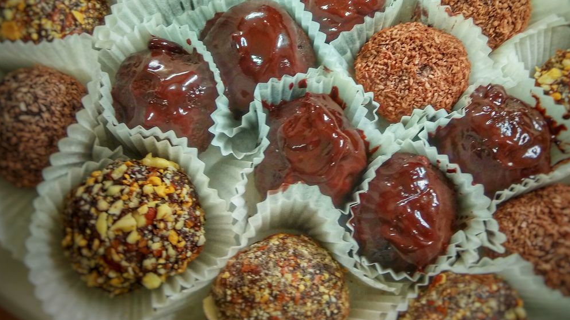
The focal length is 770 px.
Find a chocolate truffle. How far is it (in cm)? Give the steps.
Pixel: (132, 225)
Edges: (69, 258), (194, 191)
Size in pixels = sqrt((194 - 69)^2 + (258 - 191)^2) = 142 px
Actual size: about 3.1 cm
Distance = focal length * actual size / size in pixels = 770 * 3.1 / 142 = 16.8 cm
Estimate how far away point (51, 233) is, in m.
0.168
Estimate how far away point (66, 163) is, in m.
0.176
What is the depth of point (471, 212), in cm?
17.6
